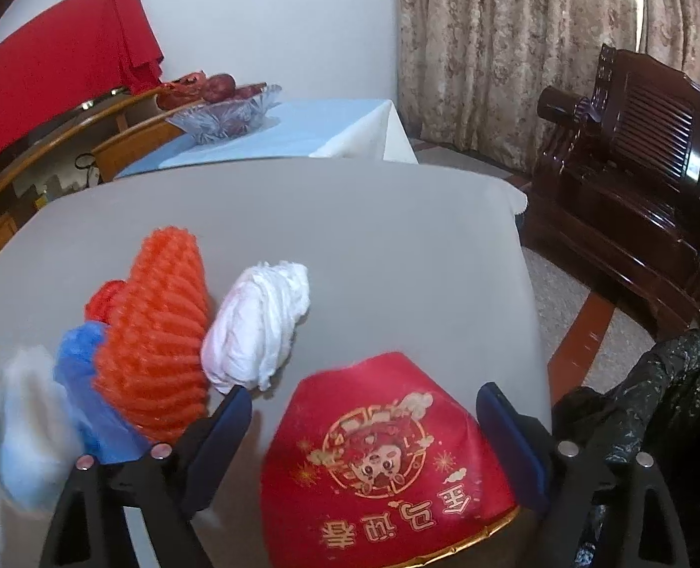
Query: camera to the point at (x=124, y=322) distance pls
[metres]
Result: approx. 0.099 m
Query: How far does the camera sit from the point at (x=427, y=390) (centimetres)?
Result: approx. 9.9 cm
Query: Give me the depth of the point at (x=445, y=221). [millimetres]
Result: approx. 251 mm
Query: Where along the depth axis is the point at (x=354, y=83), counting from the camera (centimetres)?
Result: approx. 190.4 cm
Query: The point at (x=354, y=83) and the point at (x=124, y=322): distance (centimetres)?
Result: approx. 234.1 cm
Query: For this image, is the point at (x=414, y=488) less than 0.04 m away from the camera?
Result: no
